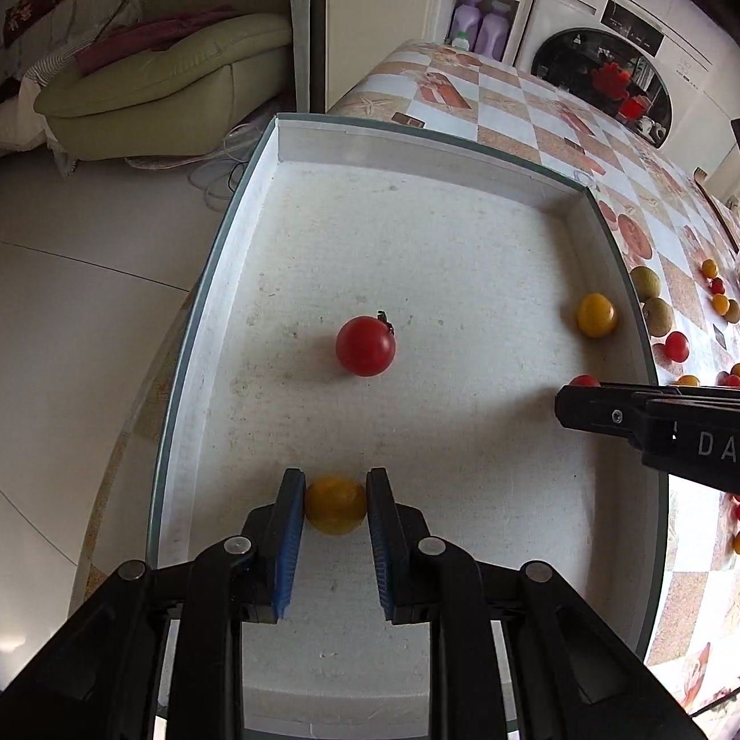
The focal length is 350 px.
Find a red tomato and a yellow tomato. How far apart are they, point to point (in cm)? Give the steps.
Red tomato: at (365, 346), depth: about 12.7 cm
Yellow tomato: at (596, 315), depth: about 14.7 cm
Difference in the image plane: about 13.1 cm
Depth difference = 14.7 - 12.7 = 2.0 cm
Distance = sqrt(difference in the image plane^2 + depth difference^2) = sqrt(13.1^2 + 2.0^2) = 13.3 cm
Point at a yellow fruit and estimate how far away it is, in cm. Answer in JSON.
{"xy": [336, 506], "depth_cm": 10.9}
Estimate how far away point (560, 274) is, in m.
0.172
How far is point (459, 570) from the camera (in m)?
0.065
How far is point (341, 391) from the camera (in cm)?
14.1
